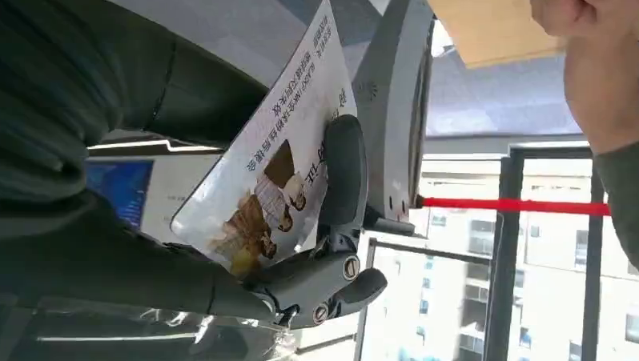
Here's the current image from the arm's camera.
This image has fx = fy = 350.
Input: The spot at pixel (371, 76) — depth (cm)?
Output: Close to 133.3 centimeters.
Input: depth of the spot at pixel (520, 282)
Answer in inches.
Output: 119.4 inches, roughly.
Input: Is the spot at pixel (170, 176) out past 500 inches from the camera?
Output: No
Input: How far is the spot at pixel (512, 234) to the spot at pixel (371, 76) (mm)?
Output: Somewhere around 2469 millimeters.
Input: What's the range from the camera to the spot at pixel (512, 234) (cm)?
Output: 305.0 centimeters from the camera.
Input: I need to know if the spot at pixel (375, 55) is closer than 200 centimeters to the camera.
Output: Yes
